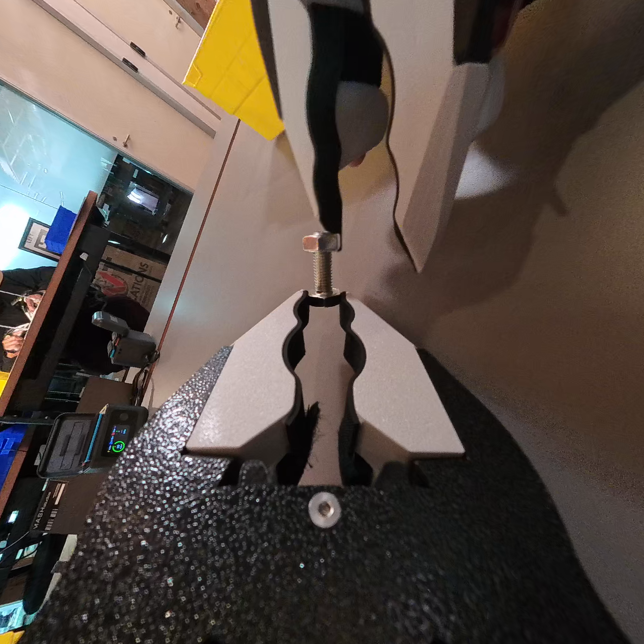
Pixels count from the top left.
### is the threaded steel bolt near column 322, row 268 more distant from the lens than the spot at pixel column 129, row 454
Yep

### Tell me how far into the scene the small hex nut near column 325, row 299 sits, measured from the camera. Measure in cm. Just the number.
13.6

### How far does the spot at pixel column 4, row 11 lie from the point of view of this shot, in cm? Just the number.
256.2

